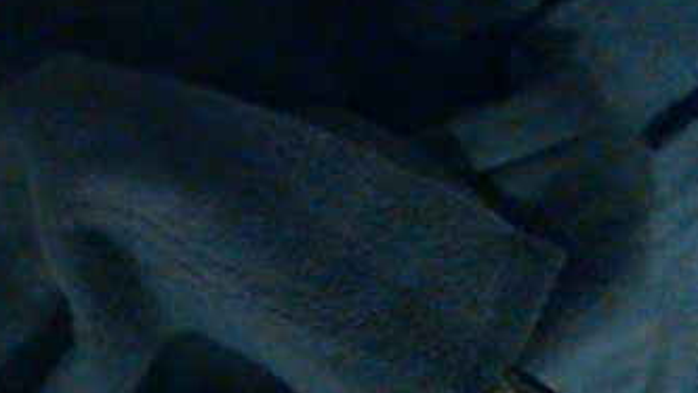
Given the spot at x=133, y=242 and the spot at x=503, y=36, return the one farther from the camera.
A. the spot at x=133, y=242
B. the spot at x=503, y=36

B. the spot at x=503, y=36

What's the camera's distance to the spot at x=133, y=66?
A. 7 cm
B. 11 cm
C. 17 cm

B. 11 cm

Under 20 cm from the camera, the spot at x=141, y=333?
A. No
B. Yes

B. Yes

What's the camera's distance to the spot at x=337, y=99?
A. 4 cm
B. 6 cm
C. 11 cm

C. 11 cm

